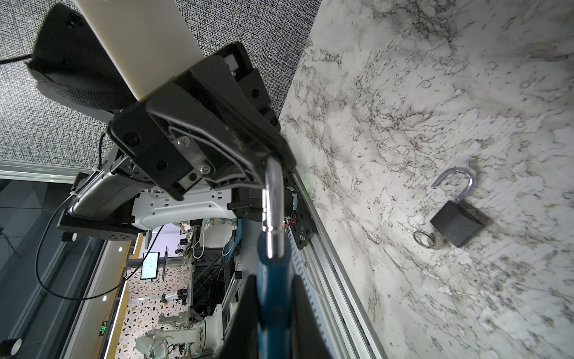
In terms of distance to the camera, between pixel (308, 208) and pixel (378, 114) the larger belongs to pixel (308, 208).
In terms of distance to the camera, between pixel (69, 150) and pixel (446, 259) the larger belongs to pixel (69, 150).
In terms of distance to the camera, between pixel (226, 171) and pixel (318, 160) the larger belongs to pixel (318, 160).
The camera sees pixel (233, 114) at a depth of 9.3 centimetres.
Taking depth into account, pixel (318, 160) and pixel (378, 114) are 14.9 centimetres apart.
